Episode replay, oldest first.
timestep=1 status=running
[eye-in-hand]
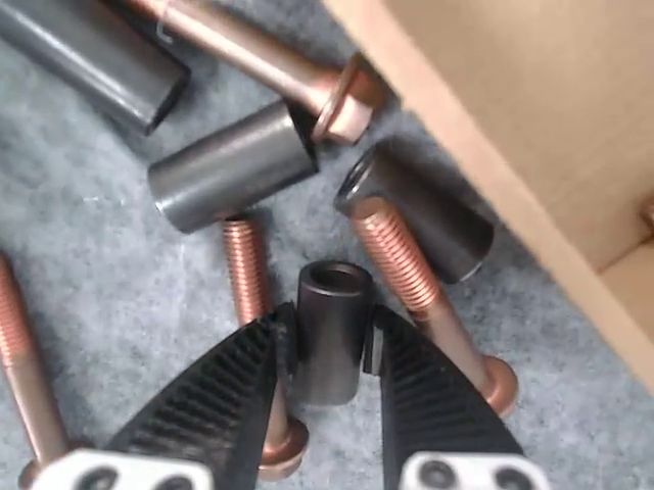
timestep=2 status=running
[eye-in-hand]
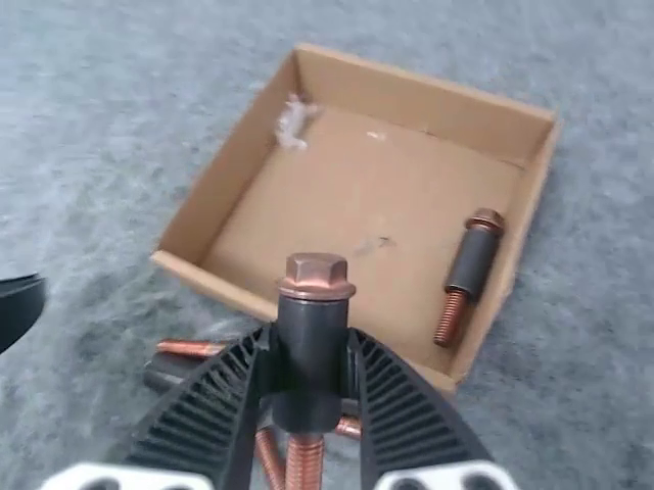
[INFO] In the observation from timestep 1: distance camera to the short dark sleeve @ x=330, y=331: 0.107 m
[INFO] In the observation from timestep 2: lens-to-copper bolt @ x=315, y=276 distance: 0.113 m
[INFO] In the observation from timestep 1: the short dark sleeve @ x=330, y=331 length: 0.036 m
